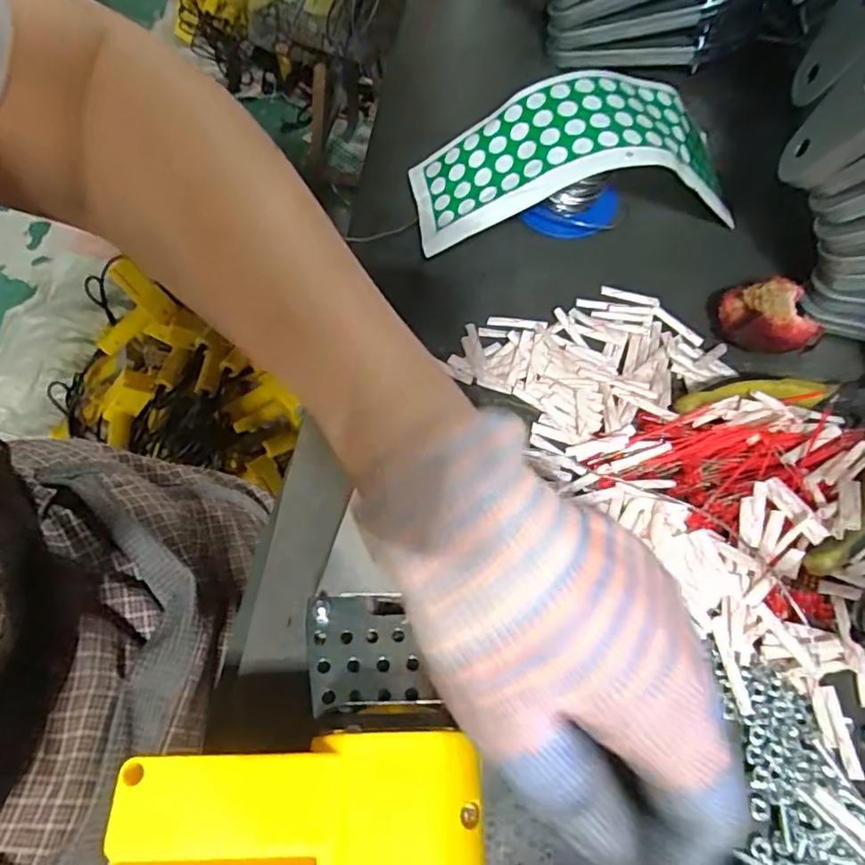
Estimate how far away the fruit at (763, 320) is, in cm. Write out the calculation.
Opposite edges: (717, 326), (822, 326)
Real span ≈ 5.4 cm
Span in the image = 822 - 717 = 105 px
Focal length ≈ 580 px
Distance = focal length · real span / span in the image = 580 · 5.4 / 105 = 29.8 cm
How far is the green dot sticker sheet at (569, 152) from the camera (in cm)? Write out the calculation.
Opposite edges: (407, 176), (708, 145)
Real span ≈ 16.7 cm
Span in the image = √((708 - 407)² + (176 - 145)²) = 303 px
Distance = focal length · real span / span in the image = 580 · 16.7 / 303 = 32.0 cm
